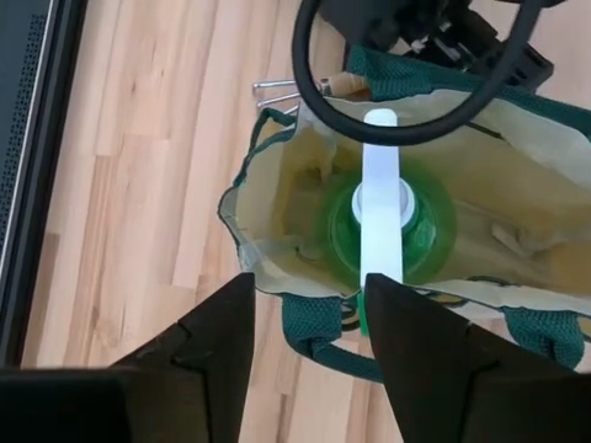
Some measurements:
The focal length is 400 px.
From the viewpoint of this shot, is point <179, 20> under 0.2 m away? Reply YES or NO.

NO

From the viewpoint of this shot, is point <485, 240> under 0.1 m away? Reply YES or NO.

NO

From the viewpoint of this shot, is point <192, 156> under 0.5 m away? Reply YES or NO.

YES

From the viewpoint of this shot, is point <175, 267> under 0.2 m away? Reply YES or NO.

NO

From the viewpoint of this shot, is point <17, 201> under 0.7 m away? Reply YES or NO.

YES

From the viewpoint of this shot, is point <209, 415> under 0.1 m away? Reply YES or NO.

YES

